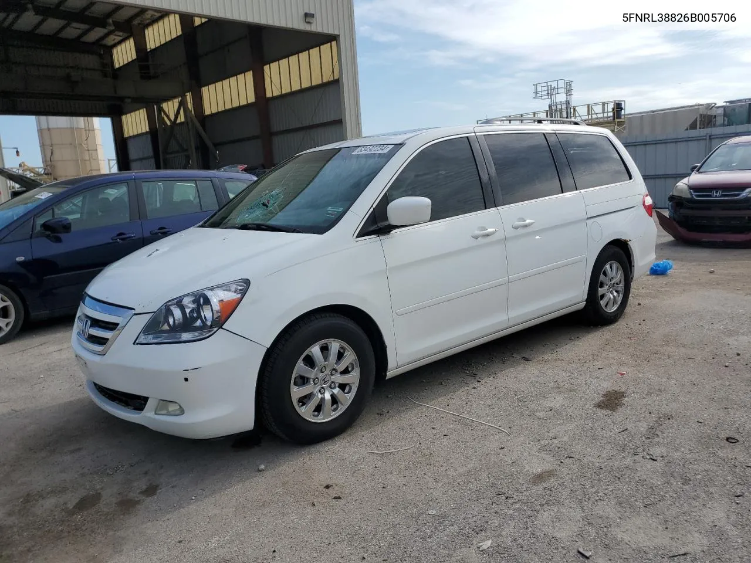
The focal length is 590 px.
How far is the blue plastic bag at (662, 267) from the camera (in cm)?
759.0
